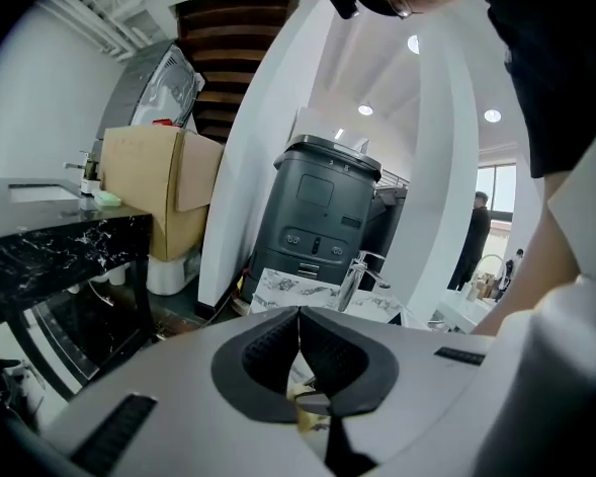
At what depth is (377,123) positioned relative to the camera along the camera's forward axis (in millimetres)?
4063

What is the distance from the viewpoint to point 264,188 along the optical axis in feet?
3.844

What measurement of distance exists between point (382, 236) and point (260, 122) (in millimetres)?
997

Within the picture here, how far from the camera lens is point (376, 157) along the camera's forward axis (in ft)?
14.646

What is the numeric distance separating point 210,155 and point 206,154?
0.093 feet

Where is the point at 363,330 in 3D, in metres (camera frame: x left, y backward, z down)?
(-0.034, -0.070, 0.049)

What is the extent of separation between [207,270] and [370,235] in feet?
3.456

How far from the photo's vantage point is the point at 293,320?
0.320 ft

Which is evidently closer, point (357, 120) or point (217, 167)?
point (217, 167)

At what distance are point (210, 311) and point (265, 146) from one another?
3.185ft

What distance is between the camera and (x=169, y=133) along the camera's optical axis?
0.312 metres

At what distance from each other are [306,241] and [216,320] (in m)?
0.638

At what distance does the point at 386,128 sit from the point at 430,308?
594.7 cm

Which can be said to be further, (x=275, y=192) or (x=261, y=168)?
(x=261, y=168)

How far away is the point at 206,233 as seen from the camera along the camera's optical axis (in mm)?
619

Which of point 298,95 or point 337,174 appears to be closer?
point 337,174

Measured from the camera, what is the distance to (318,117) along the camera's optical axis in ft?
5.073

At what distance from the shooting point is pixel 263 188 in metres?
1.150

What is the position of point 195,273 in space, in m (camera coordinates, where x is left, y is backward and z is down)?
(0.776, -1.029, 0.275)

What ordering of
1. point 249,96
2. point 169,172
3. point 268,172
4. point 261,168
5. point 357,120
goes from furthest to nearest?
1. point 357,120
2. point 268,172
3. point 261,168
4. point 249,96
5. point 169,172

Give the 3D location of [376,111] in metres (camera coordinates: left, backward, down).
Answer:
(-2.696, -3.923, -4.279)

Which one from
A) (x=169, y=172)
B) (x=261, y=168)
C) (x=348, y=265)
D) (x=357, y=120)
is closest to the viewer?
(x=169, y=172)

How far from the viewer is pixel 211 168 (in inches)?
20.64
